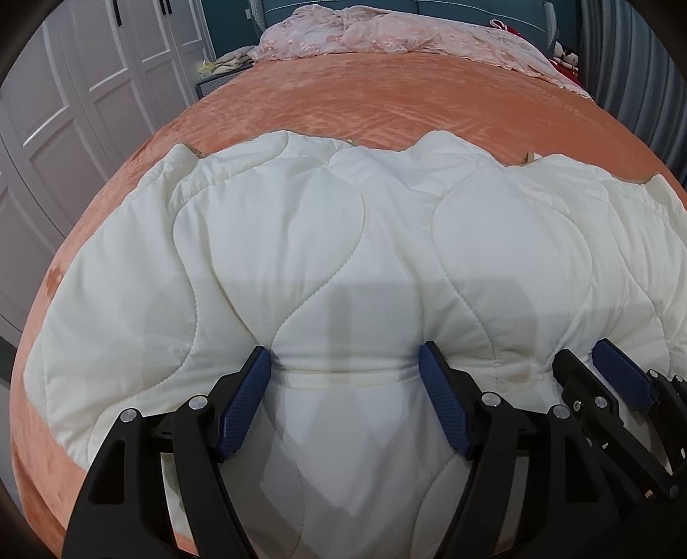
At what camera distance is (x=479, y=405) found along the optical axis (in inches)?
2.64

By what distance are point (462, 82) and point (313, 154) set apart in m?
0.574

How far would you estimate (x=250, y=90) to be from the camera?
51.7cm

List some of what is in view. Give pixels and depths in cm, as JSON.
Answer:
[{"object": "large white quilted garment", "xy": [343, 240], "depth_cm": 11.7}, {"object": "orange bedspread", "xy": [386, 102], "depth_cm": 35.3}]

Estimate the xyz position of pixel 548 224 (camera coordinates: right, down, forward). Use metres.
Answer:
(0.112, -0.030, 0.111)

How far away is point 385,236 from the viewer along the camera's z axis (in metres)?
0.116

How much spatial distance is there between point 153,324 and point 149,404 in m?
0.037

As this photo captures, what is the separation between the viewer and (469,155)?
0.149m

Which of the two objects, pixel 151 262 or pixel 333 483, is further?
pixel 151 262

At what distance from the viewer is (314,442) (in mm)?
92

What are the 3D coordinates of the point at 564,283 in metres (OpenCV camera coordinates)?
(0.110, 0.002, 0.098)

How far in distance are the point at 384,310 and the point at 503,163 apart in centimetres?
24.7

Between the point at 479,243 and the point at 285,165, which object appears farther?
the point at 285,165

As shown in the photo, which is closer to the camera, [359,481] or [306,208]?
[359,481]

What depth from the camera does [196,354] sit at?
9.9cm

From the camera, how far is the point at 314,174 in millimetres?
139

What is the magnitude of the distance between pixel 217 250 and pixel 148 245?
0.039 metres

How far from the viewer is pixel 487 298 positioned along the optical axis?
103 millimetres
